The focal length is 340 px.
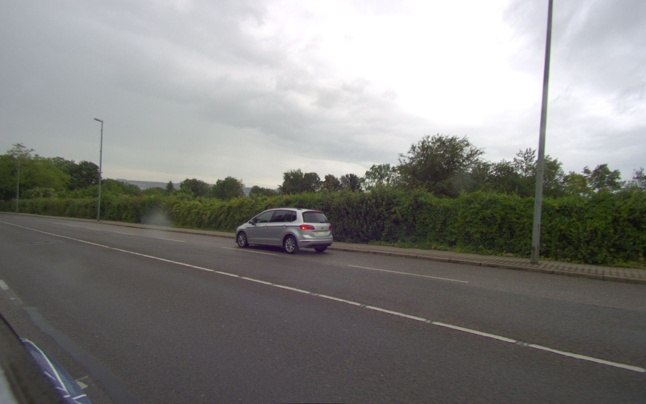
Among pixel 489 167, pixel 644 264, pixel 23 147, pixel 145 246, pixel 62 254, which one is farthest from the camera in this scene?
pixel 23 147

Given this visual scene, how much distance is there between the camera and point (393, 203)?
1457cm

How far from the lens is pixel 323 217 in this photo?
1090cm

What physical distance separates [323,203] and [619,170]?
2526 inches

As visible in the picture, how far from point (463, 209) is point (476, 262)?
2984mm

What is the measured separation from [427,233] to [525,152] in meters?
67.8

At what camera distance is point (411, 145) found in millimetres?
18195

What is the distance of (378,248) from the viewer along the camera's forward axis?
1359 centimetres

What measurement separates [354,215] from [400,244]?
2960 mm

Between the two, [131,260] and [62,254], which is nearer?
[131,260]

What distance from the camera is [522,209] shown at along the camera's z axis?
1125cm

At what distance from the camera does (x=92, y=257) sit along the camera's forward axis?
10.1 m

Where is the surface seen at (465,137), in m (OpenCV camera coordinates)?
(7.79, -3.23, 17.75)

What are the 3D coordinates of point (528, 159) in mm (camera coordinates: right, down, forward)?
(42248, -8075, 67277)

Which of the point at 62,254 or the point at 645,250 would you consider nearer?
the point at 645,250

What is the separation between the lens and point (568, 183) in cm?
6150

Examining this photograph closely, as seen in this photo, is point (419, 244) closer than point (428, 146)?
Yes

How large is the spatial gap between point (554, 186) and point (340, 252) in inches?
2507

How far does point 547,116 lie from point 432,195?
554 centimetres

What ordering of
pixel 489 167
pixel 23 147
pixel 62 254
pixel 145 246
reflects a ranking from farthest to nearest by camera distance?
1. pixel 23 147
2. pixel 489 167
3. pixel 145 246
4. pixel 62 254

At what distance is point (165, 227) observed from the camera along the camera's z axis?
89.7 ft

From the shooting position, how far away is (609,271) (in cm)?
861

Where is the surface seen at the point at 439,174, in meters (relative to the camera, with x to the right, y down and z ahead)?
(6.13, -1.28, 16.94)
